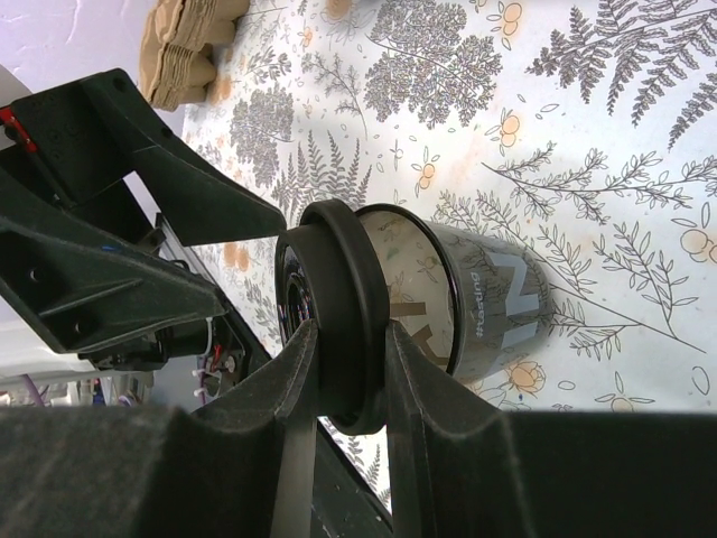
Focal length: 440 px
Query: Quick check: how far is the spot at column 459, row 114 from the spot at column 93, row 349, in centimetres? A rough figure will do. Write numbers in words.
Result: Twenty-three centimetres
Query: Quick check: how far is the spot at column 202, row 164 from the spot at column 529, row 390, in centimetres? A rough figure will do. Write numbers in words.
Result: Twenty-one centimetres
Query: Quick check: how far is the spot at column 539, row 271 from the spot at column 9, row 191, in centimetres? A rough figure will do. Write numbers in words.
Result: Twenty-three centimetres
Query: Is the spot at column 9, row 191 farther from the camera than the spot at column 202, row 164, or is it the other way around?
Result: The spot at column 202, row 164
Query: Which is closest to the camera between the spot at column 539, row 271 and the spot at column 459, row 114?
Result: The spot at column 539, row 271
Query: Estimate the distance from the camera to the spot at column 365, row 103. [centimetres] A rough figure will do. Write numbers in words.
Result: Thirty-three centimetres
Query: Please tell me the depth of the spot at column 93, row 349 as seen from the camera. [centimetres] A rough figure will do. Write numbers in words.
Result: Twenty centimetres
